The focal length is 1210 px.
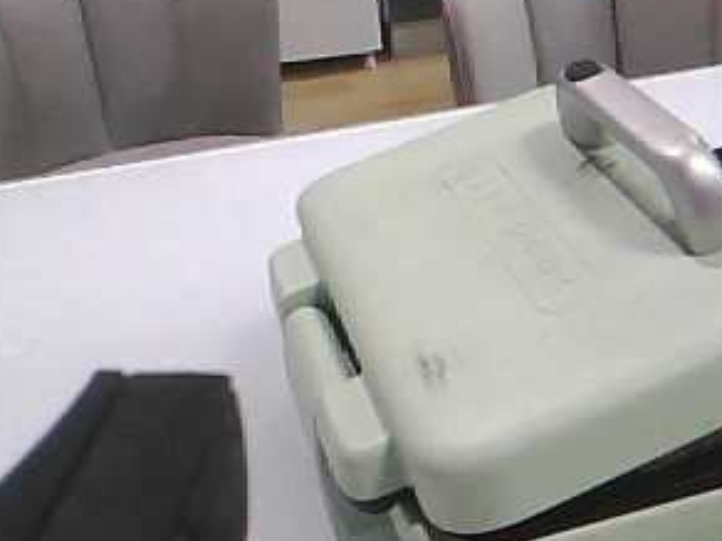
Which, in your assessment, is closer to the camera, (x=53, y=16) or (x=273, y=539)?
(x=273, y=539)

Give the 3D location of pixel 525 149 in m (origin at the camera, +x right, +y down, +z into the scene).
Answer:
(0.077, -0.057, 0.565)

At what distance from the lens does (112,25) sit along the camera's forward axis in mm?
1755

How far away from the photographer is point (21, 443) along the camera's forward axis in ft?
2.046

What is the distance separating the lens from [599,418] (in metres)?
0.410

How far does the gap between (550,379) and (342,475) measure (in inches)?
3.37

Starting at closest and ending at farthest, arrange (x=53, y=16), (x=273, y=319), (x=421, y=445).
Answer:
(x=421, y=445)
(x=273, y=319)
(x=53, y=16)

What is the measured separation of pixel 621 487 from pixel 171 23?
143.9cm

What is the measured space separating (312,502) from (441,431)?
0.146 m

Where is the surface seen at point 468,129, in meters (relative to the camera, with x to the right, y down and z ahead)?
(0.053, -0.070, 0.602)

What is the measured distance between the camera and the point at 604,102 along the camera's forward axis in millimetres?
502

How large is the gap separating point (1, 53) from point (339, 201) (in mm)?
1203

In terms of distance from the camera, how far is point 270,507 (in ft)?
1.811

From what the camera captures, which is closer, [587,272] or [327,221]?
[587,272]

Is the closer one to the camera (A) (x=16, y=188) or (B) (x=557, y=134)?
(B) (x=557, y=134)

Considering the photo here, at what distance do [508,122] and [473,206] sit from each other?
0.253 ft

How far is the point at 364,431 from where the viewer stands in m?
0.449

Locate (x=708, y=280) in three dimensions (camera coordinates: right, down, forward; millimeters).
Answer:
(127, 4, 434)

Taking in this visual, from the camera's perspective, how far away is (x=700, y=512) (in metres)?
0.434

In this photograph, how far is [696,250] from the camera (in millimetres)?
448

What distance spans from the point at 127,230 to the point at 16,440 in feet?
0.771

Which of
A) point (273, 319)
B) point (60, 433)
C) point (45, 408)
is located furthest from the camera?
point (273, 319)

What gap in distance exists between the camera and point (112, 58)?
177.2 cm
